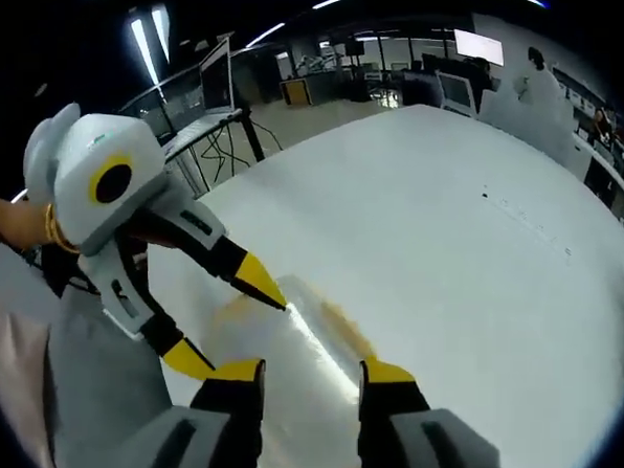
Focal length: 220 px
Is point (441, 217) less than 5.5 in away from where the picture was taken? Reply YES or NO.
NO
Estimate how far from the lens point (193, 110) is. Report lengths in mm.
The distance from the camera to point (193, 110) is 4165 mm.
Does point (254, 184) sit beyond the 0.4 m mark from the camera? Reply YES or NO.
YES
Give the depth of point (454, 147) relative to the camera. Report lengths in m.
The range from the camera to point (454, 147) is 0.463 m.
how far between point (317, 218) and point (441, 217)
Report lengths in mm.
The distance of point (317, 218) from point (441, 217) is about 198 mm.
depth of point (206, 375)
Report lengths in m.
Along the camera's viewing axis, point (206, 375) is 0.107 m out.
